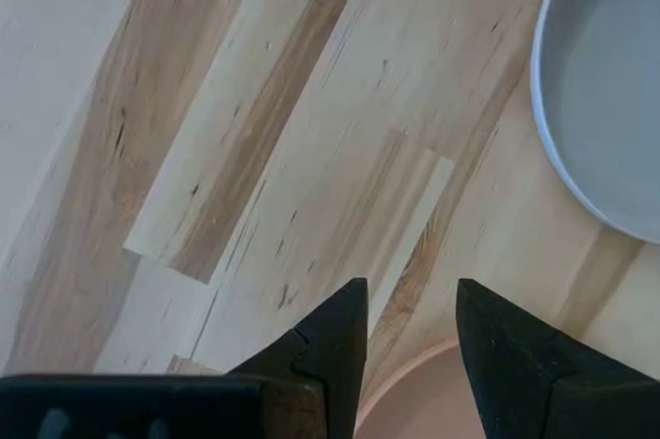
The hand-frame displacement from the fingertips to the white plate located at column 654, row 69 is 0.15 metres right, 0.06 metres up and 0.15 metres forward.
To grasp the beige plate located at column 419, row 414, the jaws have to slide right.
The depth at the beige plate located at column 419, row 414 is 0.23 metres.
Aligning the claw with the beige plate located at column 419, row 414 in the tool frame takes 0.01 metres right and 0.12 metres down.
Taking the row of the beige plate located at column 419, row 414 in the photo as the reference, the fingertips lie above it.
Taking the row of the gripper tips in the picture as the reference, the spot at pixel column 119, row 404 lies below it.
